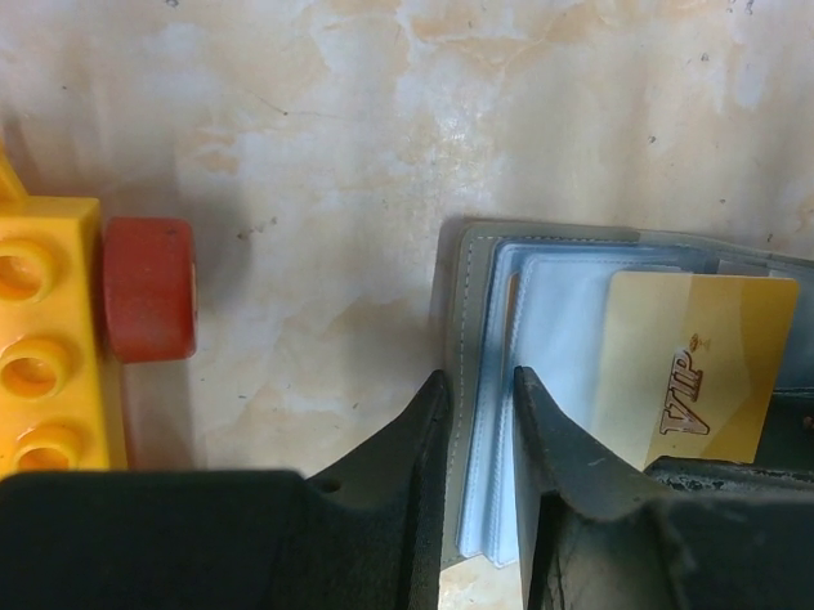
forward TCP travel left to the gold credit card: 17 mm
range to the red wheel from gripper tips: 82 mm
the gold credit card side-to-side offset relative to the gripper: right: 61 mm
